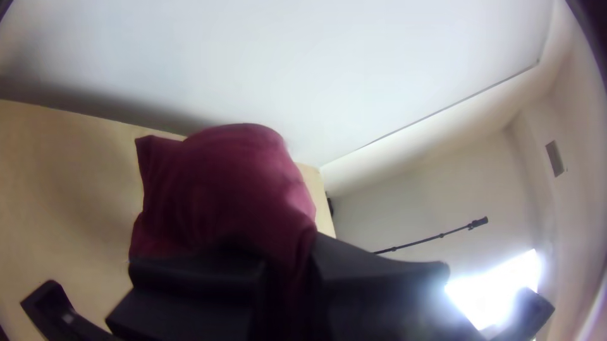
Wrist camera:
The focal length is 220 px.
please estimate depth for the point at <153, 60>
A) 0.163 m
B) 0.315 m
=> B
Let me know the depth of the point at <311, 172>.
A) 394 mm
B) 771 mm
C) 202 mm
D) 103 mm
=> B
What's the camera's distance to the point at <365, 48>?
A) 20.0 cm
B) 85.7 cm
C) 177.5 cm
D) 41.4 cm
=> D
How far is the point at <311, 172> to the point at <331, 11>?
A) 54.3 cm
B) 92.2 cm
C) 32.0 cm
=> A
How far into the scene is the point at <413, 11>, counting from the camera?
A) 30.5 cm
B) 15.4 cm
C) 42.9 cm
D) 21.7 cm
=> A
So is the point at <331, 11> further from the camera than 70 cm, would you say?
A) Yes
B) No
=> B
